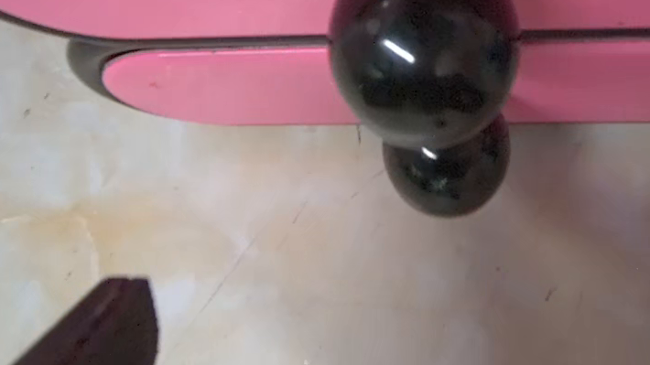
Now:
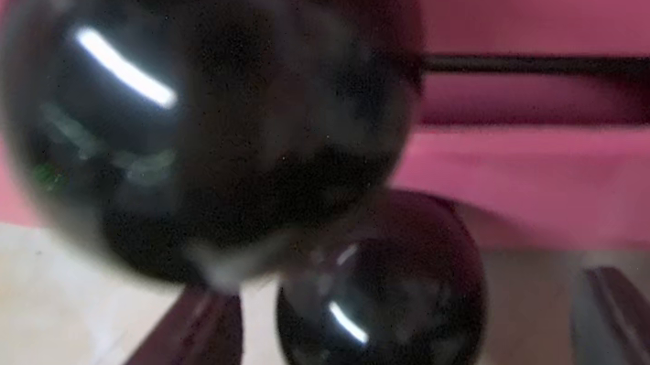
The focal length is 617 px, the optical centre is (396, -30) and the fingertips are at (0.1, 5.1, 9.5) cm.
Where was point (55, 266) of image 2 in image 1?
[191, 196]
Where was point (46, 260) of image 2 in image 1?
[182, 193]
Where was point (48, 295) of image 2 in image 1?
[190, 217]
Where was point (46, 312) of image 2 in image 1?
[191, 229]
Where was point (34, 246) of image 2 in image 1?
[170, 181]
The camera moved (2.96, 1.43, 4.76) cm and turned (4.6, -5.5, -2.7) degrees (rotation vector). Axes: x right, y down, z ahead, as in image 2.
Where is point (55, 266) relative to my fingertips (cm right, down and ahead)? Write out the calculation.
In image 1: (191, 196)
Lens distortion: small
With the camera's turn undone = (191, 196) rotated by (-4.6, 5.5, 2.7) degrees = (238, 238)
Shift in x = 238 − 55 = 183 px
Pixels from centre = 238 − 396 = -158 px
Depth = (focal length × move right − pixels from centre × move ahead) / shift = (617 × 2.96 − (-158) × 4.76) / 183 = (1826.32 − (-752.08)) / 183 = 2578.4 / 183 = 14.1 cm
Right of the camera ≈ -7.8 cm
Down from the camera ≈ 6.3 cm
Offset = (right, down, depth) − fingertips = (-7.8, 6.3, 14.1) − (0.1, 5.1, 9.5) = (-7.9, 1.2, 4.6) cm
Between the fingers? no
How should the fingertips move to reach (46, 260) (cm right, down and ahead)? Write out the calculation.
In image 1: (182, 193)
Lens distortion: small
With the camera's turn undone = (182, 193) rotated by (-4.6, 5.5, 2.7) degrees = (229, 234)
Shift in x = 229 − 46 = 183 px
Pixels from centre = 229 − 396 = -167 px
Depth = (focal length × move right − pixels from centre × move ahead) / shift = (617 × 2.96 − (-167) × 4.76) / 183 = (1826.32 − (-794.92)) / 183 = 2621.24 / 183 = 14.3 cm
Right of the camera ≈ -8.2 cm
Down from the camera ≈ 6.3 cm
Offset = (right, down, depth) − fingertips = (-8.2, 6.3, 14.3) − (0.1, 5.1, 9.5) = (-8.3, 1.2, 4.8) cm
Between the fingers? no
